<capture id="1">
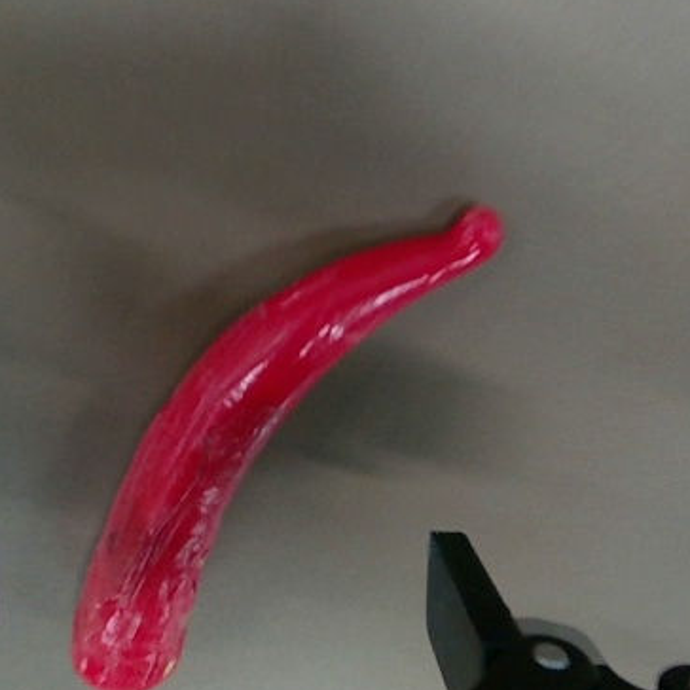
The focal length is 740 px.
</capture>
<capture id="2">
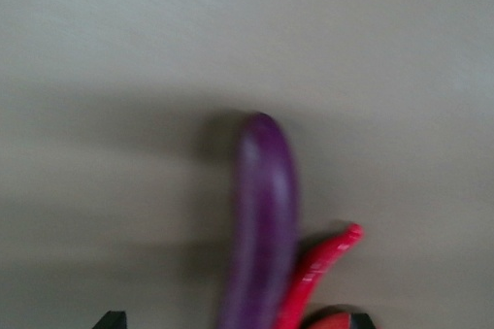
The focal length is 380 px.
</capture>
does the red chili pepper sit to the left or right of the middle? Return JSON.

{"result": "right"}

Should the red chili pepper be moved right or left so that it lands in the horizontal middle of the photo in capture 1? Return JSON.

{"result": "right"}

